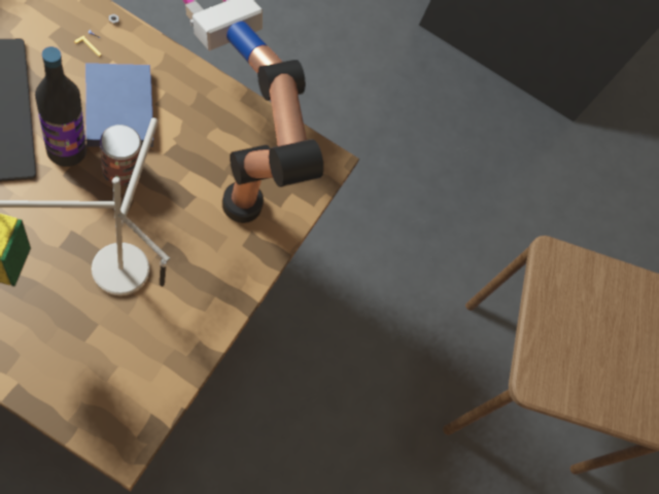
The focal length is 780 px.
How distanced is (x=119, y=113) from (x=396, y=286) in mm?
1034

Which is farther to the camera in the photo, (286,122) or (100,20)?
(100,20)

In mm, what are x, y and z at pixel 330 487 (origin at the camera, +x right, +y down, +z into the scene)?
(1, 620, 2019)

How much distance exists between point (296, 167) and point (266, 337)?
1058 millimetres

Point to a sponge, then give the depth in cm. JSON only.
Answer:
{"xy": [12, 249], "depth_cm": 113.2}

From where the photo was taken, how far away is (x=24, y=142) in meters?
1.501

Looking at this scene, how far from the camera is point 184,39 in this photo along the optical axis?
2.483m

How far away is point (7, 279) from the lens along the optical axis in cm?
117.7

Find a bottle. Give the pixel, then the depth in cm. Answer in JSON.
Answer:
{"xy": [60, 112], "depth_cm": 134.8}

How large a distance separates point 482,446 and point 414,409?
0.698ft

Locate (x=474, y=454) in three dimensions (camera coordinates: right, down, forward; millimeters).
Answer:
(395, 567, 2139)

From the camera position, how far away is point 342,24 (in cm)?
265.0

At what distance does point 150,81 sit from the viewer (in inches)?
63.01

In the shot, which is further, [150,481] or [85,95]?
[150,481]

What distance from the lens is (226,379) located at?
6.801 feet

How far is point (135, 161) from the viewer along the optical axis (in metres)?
1.458

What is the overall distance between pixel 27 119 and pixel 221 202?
408mm

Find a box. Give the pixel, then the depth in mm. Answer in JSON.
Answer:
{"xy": [117, 99], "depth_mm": 1566}

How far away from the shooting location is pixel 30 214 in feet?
4.785

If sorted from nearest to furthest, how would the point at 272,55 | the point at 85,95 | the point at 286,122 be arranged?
1. the point at 286,122
2. the point at 272,55
3. the point at 85,95

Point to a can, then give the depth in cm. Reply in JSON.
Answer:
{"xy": [119, 152], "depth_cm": 142.8}
